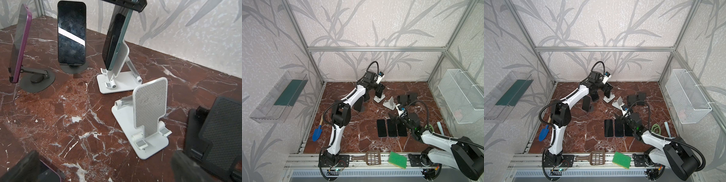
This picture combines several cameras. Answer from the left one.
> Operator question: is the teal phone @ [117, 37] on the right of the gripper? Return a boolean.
true
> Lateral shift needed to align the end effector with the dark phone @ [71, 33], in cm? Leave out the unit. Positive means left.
8.6
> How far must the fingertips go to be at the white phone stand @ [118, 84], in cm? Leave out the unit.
24.9
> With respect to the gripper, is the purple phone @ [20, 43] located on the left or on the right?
left
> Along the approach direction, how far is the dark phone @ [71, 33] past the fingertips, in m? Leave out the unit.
0.288
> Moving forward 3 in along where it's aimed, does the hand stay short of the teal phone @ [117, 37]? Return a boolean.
true
